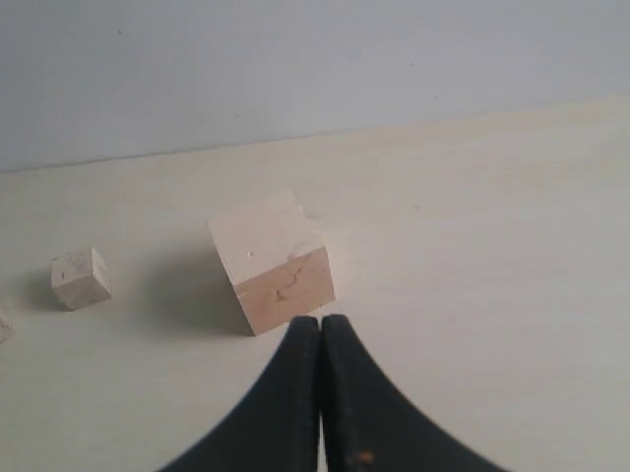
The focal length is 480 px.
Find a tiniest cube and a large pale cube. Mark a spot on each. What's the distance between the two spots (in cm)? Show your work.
Tiniest cube: at (82, 278), depth ≈ 45.8 cm
Large pale cube: at (271, 260), depth ≈ 38.5 cm
Difference across the image ≈ 18.4 cm
Depth difference = 45.8 − 38.5 = 7.3 cm
Straight-line distance = √(difference across the image² + depth difference²) = √(18.4² + 7.3²) = 19.8 cm
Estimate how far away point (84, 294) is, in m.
0.471
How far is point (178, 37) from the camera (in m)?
0.526
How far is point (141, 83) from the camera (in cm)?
56.5
